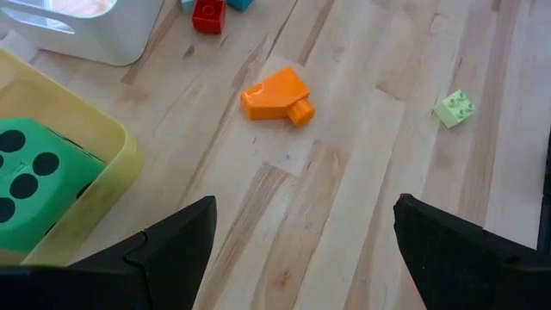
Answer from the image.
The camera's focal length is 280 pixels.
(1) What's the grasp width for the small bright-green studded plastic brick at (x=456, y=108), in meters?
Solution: around 0.037 meters
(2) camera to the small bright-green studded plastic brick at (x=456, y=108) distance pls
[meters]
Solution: around 0.321 meters
